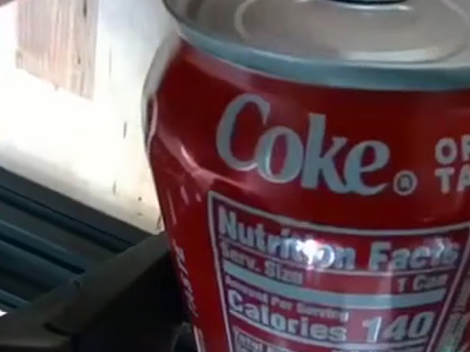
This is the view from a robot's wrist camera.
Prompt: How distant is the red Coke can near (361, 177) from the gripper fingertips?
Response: 5.7 cm.

